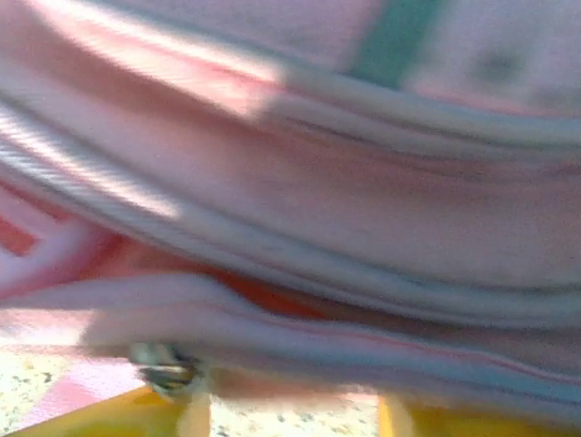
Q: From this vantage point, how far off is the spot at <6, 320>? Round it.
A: About 8 centimetres from the camera.
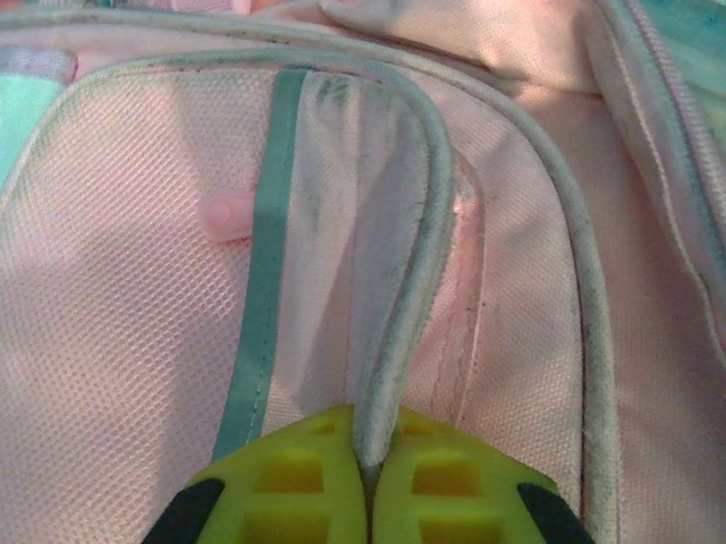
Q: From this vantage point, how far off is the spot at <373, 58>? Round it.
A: About 13 centimetres from the camera.
